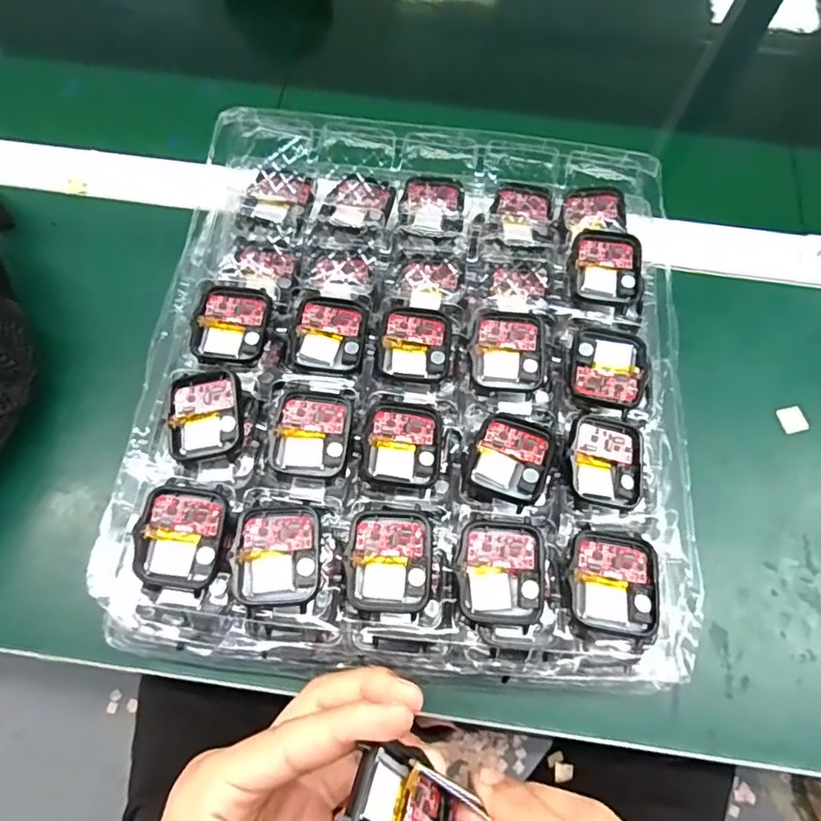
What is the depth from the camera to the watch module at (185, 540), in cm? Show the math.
Edge pixels: (176, 485), (158, 589)
Physical size parallel to the image plane ≈ 4.7 cm
Size in pixels = √((176 − 158)² + (589 − 485)²) = 106 px
Focal length ≈ 550 px
Distance = focal length × physical size ÷ size in pixels = 550 × 4.7 ÷ 106 = 24.4 cm
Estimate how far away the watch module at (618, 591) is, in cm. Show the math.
Edge pixels: (611, 535), (611, 633)
Physical size parallel to the image plane ≈ 4.3 cm
Size in pixels = 633 − 535 = 98 px
Distance = focal length × physical size ÷ size in pixels = 550 × 4.3 ÷ 98 = 24.1 cm
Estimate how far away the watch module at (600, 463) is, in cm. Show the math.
Edge pixels: (604, 419), (604, 506)
Physical size parallel to the image plane ≈ 4.2 cm
Size in pixels = 506 − 419 = 87 px
Distance = focal length × physical size ÷ size in pixels = 550 × 4.2 ÷ 87 = 26.6 cm
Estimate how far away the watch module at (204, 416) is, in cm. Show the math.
Edge pixels: (204, 373), (204, 459)
Physical size parallel to the image plane ≈ 4.2 cm
Size in pixels = 459 − 373 = 86 px
Distance = focal length × physical size ÷ size in pixels = 550 × 4.2 ÷ 86 = 26.9 cm
